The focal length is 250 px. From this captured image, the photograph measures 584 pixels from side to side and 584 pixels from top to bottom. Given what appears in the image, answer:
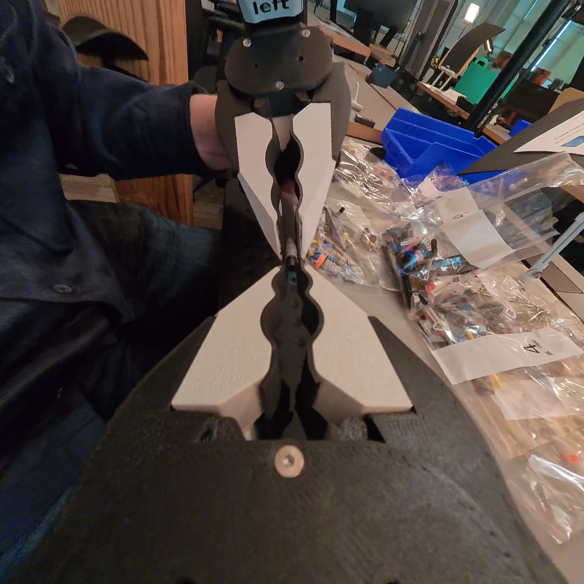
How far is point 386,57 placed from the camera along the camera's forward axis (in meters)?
3.622

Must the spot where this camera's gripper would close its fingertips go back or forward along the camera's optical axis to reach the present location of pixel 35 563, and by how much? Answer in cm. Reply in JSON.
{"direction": "back", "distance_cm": 11.2}

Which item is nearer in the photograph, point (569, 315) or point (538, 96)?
point (569, 315)

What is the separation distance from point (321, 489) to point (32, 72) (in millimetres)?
358

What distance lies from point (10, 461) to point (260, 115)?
13.55 inches

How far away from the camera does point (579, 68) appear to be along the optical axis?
4.647 ft

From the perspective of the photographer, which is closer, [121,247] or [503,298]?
[503,298]

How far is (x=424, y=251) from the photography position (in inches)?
12.68

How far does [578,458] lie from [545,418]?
0.044 m

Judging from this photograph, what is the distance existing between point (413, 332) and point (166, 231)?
0.420 m

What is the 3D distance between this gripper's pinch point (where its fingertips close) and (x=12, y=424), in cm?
26.9

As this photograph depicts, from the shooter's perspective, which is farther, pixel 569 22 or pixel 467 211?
pixel 569 22

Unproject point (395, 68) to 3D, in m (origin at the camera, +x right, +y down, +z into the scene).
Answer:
(0.678, -1.465, 1.604)

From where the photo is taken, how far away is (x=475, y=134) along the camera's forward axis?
191.0cm

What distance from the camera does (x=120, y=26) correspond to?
0.420 meters

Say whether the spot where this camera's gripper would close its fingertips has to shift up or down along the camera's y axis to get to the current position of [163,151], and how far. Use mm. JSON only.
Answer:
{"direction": "up", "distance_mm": 142}

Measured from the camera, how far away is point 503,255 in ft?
0.908

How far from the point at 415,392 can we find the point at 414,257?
0.291m

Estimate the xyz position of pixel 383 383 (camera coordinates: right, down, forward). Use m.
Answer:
(0.026, 0.026, 0.070)

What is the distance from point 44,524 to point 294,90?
39.7cm

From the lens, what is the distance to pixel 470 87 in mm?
2424

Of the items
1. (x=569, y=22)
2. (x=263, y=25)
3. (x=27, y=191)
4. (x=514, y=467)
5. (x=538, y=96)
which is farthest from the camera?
(x=538, y=96)

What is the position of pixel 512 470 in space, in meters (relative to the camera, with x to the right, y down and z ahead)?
(0.202, 0.164, 0.225)

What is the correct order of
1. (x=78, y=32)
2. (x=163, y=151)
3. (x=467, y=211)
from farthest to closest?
1. (x=78, y=32)
2. (x=467, y=211)
3. (x=163, y=151)

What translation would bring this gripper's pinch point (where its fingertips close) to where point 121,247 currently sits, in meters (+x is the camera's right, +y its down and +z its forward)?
(-0.254, -0.052, 0.212)

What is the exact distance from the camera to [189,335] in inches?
3.35

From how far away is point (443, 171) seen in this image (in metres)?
0.534
